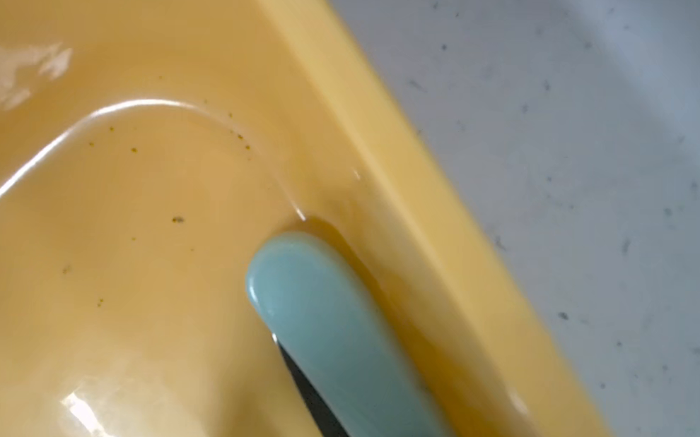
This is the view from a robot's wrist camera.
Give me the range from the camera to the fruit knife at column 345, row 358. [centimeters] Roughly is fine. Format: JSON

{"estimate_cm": 10}

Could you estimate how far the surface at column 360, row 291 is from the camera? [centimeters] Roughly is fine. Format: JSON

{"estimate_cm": 10}

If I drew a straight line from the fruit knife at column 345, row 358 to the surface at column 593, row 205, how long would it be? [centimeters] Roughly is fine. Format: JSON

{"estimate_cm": 6}

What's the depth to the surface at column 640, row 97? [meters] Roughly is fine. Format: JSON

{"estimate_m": 0.11}

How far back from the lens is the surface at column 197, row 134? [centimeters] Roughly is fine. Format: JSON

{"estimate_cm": 11}

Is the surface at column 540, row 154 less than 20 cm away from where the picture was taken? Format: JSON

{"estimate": true}

